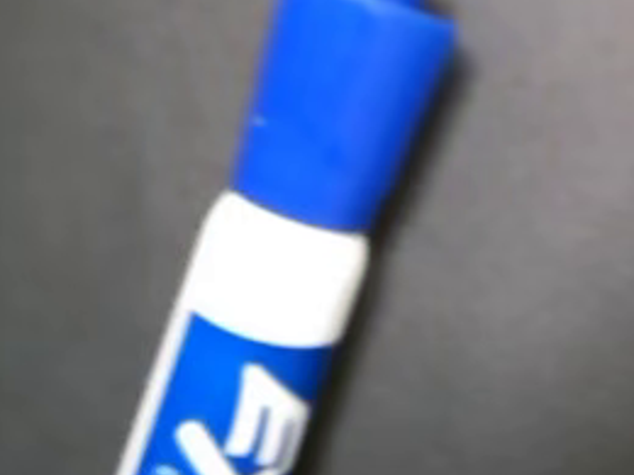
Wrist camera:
- Checking: how far is the point at column 218, row 47 from my camera right now? Round it. Answer in a sentence.
- The distance from the camera to the point at column 218, row 47 comes out to 10 cm.
- Less than 12 cm from the camera: is that where the point at column 269, row 342 is?
- Yes
- Between the point at column 520, row 266 and the point at column 140, row 198, how far is it? Round it. Answer in a sentence.
- The segment joining the point at column 140, row 198 and the point at column 520, row 266 has a length of 5 cm.
- How far away from the viewer does the point at column 479, row 62 sit? Round it. Answer in a sentence.
- The z-distance from the camera to the point at column 479, row 62 is 9 cm.
- Could you check which is nearer to the camera, the point at column 218, row 412 or the point at column 140, row 198? Answer in a sentence.
- From the camera's viewpoint, the closer of the point at column 218, row 412 and the point at column 140, row 198 is the point at column 218, row 412.
- What's the z-distance of the point at column 520, row 266 from the camera? Round it. Answer in a sentence.
- Along the camera's viewing axis, the point at column 520, row 266 is 9 cm out.
- What's the range from the camera to the point at column 525, row 347? Round it. Answer in a sentence.
- The camera is separated from the point at column 525, row 347 by 9 cm.
